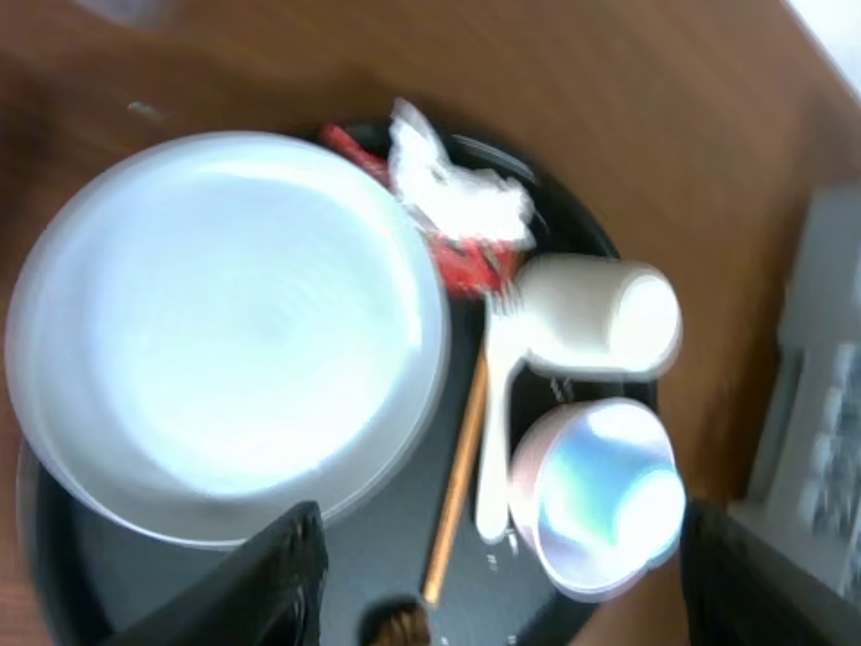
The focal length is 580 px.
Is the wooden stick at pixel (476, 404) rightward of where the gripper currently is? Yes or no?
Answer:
No
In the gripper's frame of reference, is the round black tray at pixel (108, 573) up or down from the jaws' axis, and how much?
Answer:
13.8 centimeters down
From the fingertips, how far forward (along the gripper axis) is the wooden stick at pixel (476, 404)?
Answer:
23.0 centimeters
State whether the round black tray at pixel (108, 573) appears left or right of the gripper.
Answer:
Left
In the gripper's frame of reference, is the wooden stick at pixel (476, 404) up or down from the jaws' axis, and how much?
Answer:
13.0 centimeters down
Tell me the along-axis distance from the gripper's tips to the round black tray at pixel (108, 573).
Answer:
10.8 centimeters
